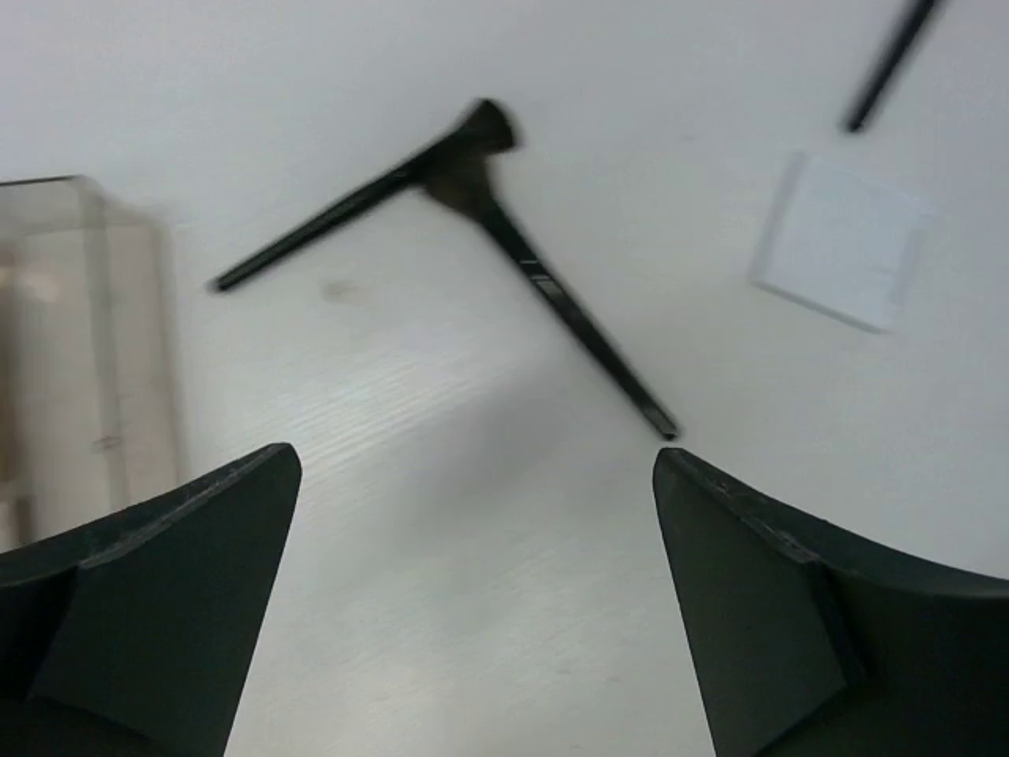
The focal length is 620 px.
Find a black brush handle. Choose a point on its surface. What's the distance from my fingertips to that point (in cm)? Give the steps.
Where the fingertips would meet: at (476, 458), depth ≈ 14.9 cm
Black brush handle: at (495, 221), depth ≈ 31.2 cm
Forward = object depth − fingertip depth = 31.2 − 14.9 = 16.3 cm
Right of the fingertips ≈ 0.4 cm
Down from the fingertips ≈ -10.1 cm
Straight-line distance = √(forward² + right² + down²) = √(16.3² + 0.4² + (-10.1)²) = 19.2 cm
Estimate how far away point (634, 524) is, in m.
0.320
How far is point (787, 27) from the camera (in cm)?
33.0
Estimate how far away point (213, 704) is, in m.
0.108
